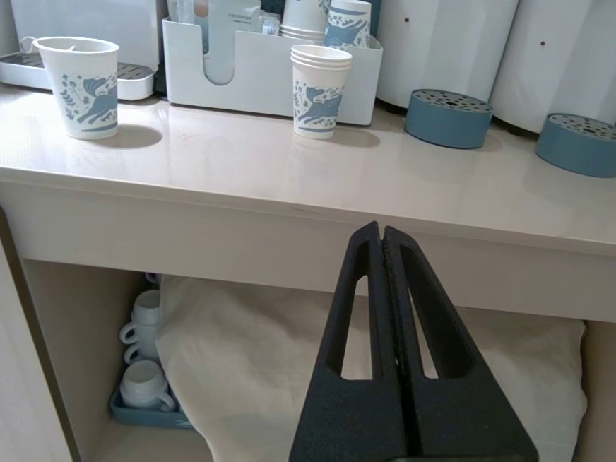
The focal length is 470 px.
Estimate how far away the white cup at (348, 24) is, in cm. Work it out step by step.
Actual size ≈ 5.4 cm
Opposite edges: (327, 23), (369, 25)
Apparent size = √((369 − 327)² + (25 − 23)²) = 42 px
Distance from the camera = focal length × actual size / apparent size = 470 × 5.4 / 42 = 60.4 cm
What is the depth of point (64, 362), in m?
0.584
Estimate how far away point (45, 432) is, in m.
0.605
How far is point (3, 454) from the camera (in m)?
0.631
